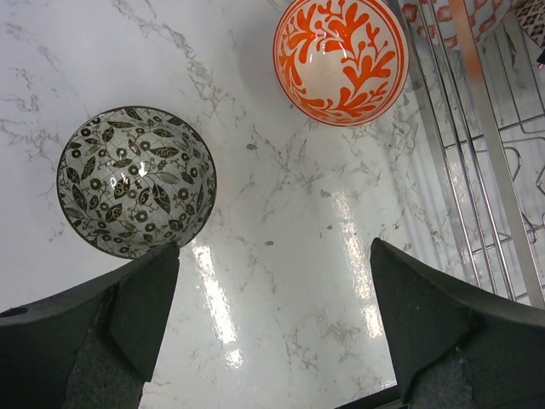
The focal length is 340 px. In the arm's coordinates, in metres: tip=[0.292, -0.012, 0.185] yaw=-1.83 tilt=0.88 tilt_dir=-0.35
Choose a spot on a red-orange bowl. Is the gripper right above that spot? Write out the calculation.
Red-orange bowl: at (341, 60)
Where the gripper would land: (257, 225)
Gap right in the picture ≈ 0.080 m
Gap up in the picture ≈ 0.156 m
Picture right, in the arm's axes = (cos(yaw), sin(yaw)) = (cos(-1.83), sin(-1.83)) = (-0.256, -0.967)
Picture up, in the arm's axes = (-sin(yaw), cos(yaw)) = (0.967, -0.256)
Move = gap right · picture right + gap up · picture up = 0.080 · (-0.256, -0.967) + 0.156 · (0.967, -0.256) = (0.130, -0.117) m
Target = tip + move = (0.292, -0.012) + (0.130, -0.117) = (0.422, -0.129) m
Distance to move = √(0.130² + (-0.117)²) = 0.175 m
Lined up (within 0.02 m)? 0.175 ≥ 0.02, so no
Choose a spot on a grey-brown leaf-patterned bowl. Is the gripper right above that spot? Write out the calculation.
Grey-brown leaf-patterned bowl: at (136, 180)
Where the gripper would land: (257, 225)
Gap right in the picture ≈ -0.108 m
Gap up in the picture ≈ 0.043 m
Picture right, in the arm's axes = (cos(yaw), sin(yaw)) = (cos(-1.83), sin(-1.83)) = (-0.256, -0.967)
Picture up, in the arm's axes = (-sin(yaw), cos(yaw)) = (0.967, -0.256)
Move = gap right · picture right + gap up · picture up = -0.108 · (-0.256, -0.967) + 0.043 · (0.967, -0.256) = (0.069, 0.093) m
Target = tip + move = (0.292, -0.012) + (0.069, 0.093) = (0.361, 0.081) m
Distance to move = √(0.069² + 0.093²) = 0.116 m
Lined up (within 0.02 m)? 0.116 ≥ 0.02, so no
